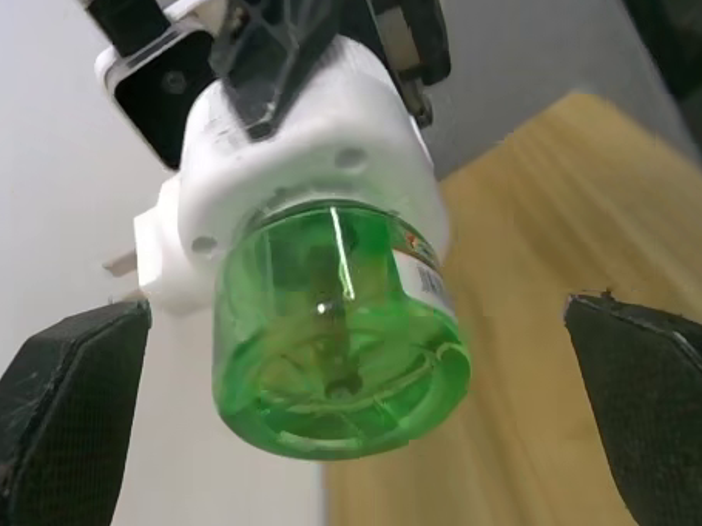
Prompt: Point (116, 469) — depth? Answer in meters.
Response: About 0.08 meters from the camera.

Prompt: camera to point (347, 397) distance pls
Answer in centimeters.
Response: I'd estimate 10 centimeters.

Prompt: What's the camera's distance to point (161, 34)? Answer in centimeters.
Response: 18 centimeters.

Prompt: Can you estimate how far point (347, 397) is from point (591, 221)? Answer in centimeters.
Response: Around 43 centimeters, point to point.

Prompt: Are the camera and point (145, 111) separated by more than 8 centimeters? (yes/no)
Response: yes

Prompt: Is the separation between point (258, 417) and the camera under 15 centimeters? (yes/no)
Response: yes

